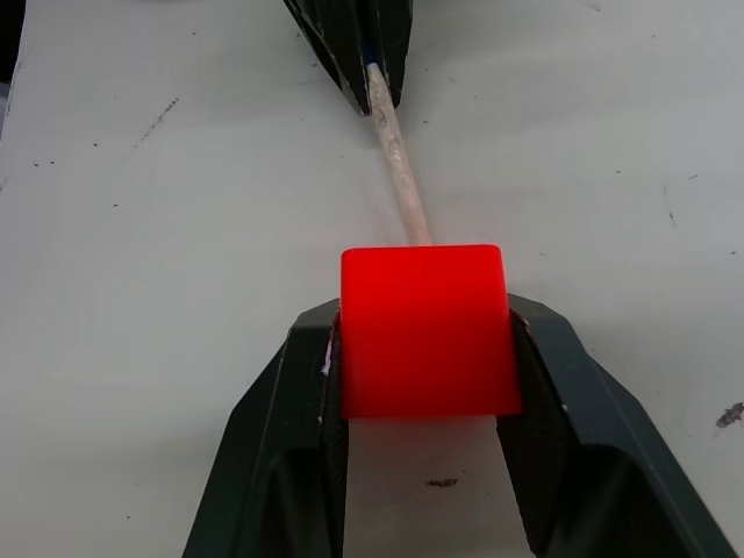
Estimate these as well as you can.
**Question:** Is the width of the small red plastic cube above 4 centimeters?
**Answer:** No.

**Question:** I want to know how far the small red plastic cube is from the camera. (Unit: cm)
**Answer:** 7.6

